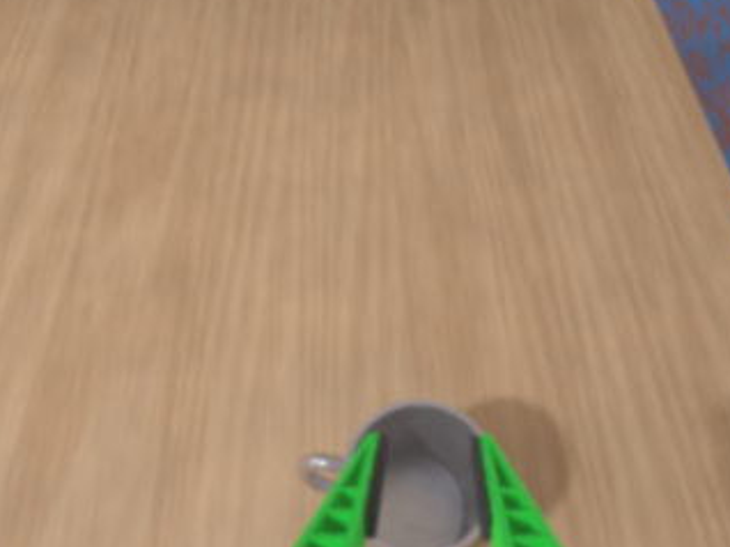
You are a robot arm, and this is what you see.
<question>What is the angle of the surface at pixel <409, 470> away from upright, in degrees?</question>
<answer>90°</answer>
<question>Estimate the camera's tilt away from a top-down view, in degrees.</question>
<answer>31°</answer>
